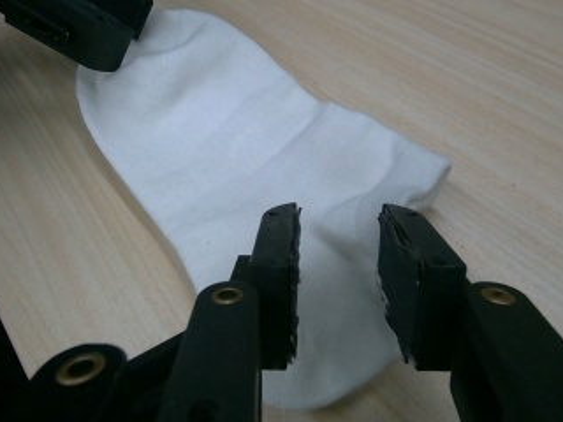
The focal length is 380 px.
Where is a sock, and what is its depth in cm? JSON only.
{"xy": [224, 145], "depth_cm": 15.2}
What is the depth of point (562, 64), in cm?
15.7
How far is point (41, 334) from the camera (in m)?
0.132
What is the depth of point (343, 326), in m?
0.094
